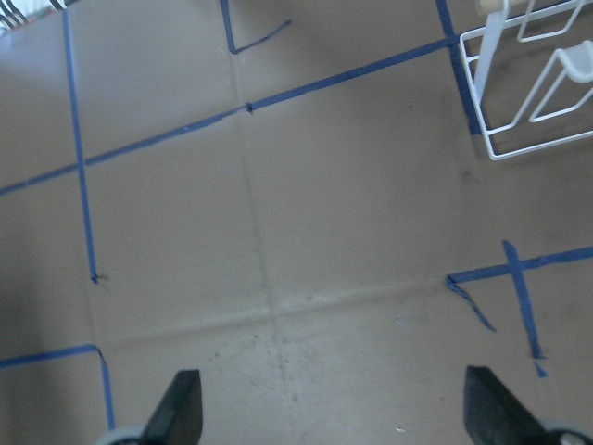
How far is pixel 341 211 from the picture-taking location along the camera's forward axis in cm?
46.7

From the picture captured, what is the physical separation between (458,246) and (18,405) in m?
0.600

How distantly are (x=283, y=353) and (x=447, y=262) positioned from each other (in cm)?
19.8

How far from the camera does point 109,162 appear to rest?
569 mm

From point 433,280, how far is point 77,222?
45.7 cm

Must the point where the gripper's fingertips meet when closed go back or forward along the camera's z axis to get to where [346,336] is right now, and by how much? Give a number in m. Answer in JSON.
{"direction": "forward", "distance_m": 0.292}

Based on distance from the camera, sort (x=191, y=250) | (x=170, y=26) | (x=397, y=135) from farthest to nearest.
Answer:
(x=170, y=26), (x=191, y=250), (x=397, y=135)

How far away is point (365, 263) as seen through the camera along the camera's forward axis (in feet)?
1.488

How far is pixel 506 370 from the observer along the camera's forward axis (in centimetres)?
40.3

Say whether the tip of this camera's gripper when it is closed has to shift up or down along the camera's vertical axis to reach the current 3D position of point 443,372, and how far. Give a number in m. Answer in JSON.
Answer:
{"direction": "down", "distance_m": 0.088}

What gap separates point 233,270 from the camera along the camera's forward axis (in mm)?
498

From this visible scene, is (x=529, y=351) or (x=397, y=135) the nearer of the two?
(x=529, y=351)

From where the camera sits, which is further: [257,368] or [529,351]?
[257,368]

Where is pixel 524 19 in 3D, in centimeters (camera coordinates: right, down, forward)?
(21.1, -18.9, 39.9)

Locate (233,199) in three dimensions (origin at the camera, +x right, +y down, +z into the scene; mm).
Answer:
(-76, -27, 507)

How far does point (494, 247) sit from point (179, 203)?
1.172 ft

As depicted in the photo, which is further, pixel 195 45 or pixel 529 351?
pixel 195 45

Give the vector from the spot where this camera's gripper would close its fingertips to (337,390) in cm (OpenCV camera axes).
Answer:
(2.9, 11.7, 28.9)

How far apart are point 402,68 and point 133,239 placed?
37.9 centimetres

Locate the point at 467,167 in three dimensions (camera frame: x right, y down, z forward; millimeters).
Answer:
(169, -55, 432)

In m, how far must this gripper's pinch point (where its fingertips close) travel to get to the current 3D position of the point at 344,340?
0.302

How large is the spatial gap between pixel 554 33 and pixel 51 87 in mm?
633

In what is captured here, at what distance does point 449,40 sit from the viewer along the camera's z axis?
0.450 metres

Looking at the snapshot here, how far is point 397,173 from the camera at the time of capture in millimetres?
452

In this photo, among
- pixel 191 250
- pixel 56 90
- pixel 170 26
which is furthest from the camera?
pixel 56 90

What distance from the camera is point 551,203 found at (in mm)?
406

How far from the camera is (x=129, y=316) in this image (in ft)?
1.759
